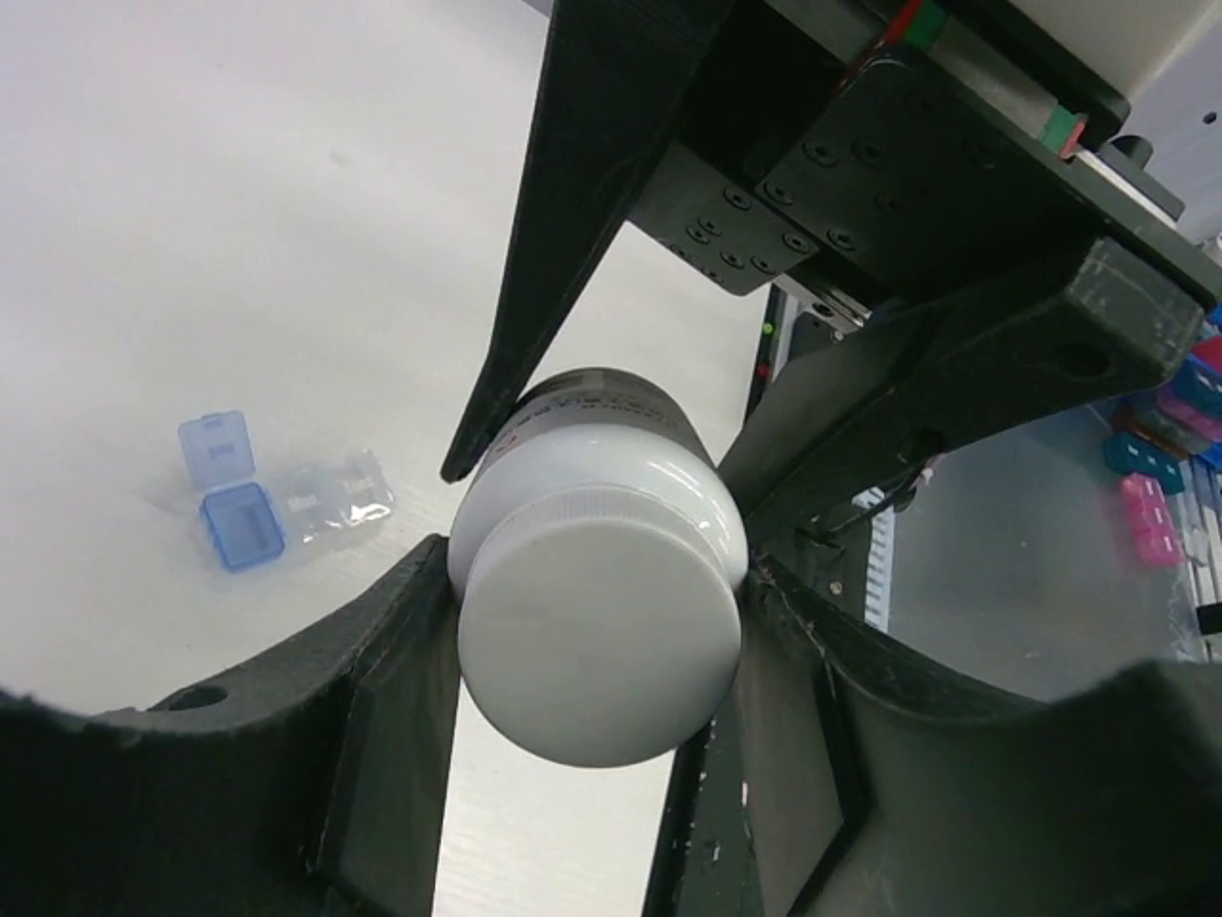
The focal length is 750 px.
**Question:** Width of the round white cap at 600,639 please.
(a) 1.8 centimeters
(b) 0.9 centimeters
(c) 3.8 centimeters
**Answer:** c

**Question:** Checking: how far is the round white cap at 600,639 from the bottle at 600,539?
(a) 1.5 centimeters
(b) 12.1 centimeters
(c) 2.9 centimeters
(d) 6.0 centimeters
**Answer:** a

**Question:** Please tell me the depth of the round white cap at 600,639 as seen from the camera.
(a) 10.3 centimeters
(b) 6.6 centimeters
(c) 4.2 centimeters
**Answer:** a

